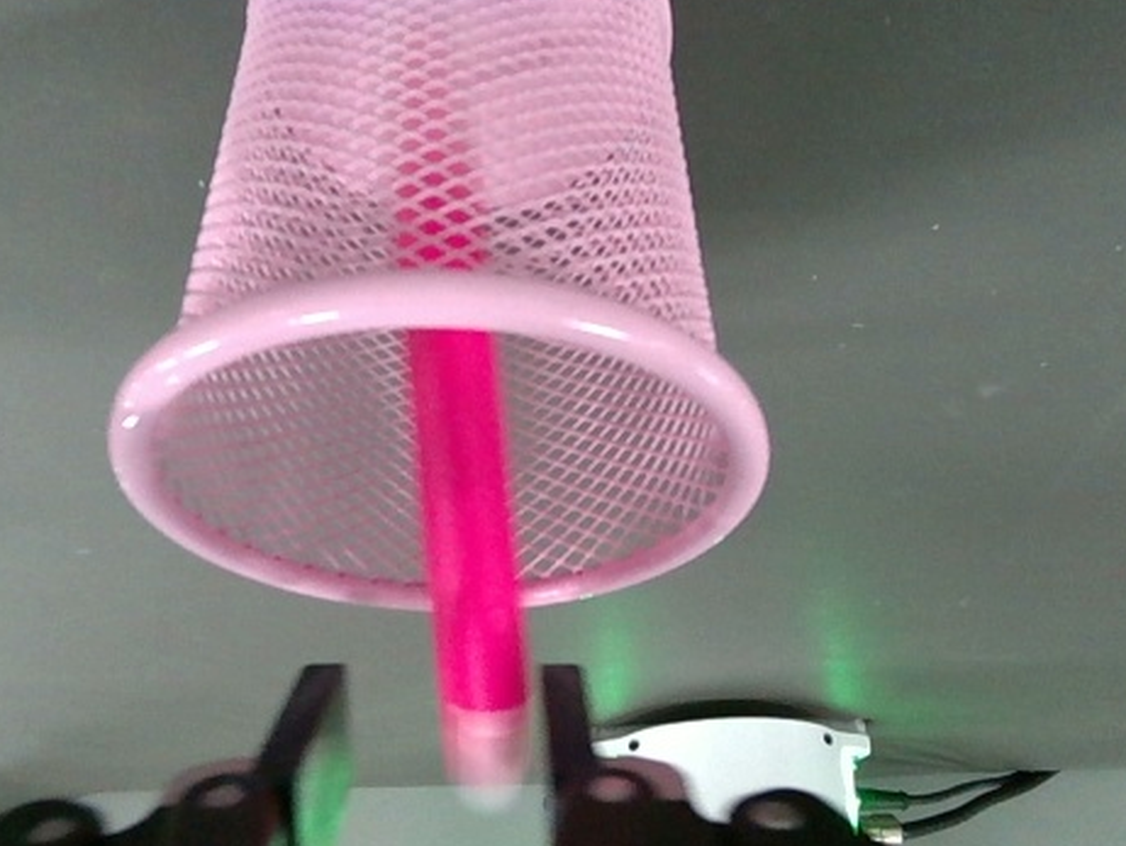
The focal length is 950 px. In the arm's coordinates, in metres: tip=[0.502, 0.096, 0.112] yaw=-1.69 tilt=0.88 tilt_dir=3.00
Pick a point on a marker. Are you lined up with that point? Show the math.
Marker: at (466, 540)
Where the gripper would land if lowered vertically: (467, 248)
Gap right in the image ~ 0.007 m
Gap up in the image ~ 0.053 m (measured parallel to the ground, though from here the point appears below the landing spot)
Image right, in the arm's axes = (cos(yaw), sin(yaw)) = (cos(-1.69), sin(-1.69)) = (-0.119, -0.993)
Image up, in the arm's axes = (-sin(yaw), cos(yaw)) = (0.993, -0.119)
Move = gap right * image right + gap up * image up = 0.007 * (-0.119, -0.993) + 0.053 * (0.993, -0.119) = (0.052, -0.013) m
New position = tip + move = (0.502, 0.096) + (0.052, -0.013) = (0.554, 0.083) m
Distance to move = sqrt(0.052**2 + (-0.013)**2) = 0.054 m
Lined up (within 0.02 m)? 0.054 >= 0.02, so no
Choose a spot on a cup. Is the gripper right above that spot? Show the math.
Cup: at (447, 223)
Where the gripper would land if lowered vertically: (467, 248)
Gap right in the image ~ 0.005 m (measured parallel to the ground, though from here the point appears left of the landing spot)
Gap up in the image ~ 0.091 m
Image right, in the arm's axes = (cos(yaw), sin(yaw)) = (cos(-1.69), sin(-1.69)) = (-0.119, -0.993)
Image up, in the arm's axes = (-sin(yaw), cos(yaw)) = (0.993, -0.119)
Move = gap right * image right + gap up * image up = 0.005 * (-0.119, -0.993) + 0.091 * (0.993, -0.119) = (0.090, -0.016) m
New position = tip + move = (0.502, 0.096) + (0.090, -0.016) = (0.592, 0.080) m
Distance to move = sqrt(0.090**2 + (-0.016)**2) = 0.091 m
Lined up (within 0.02 m)? 0.091 >= 0.02, so no
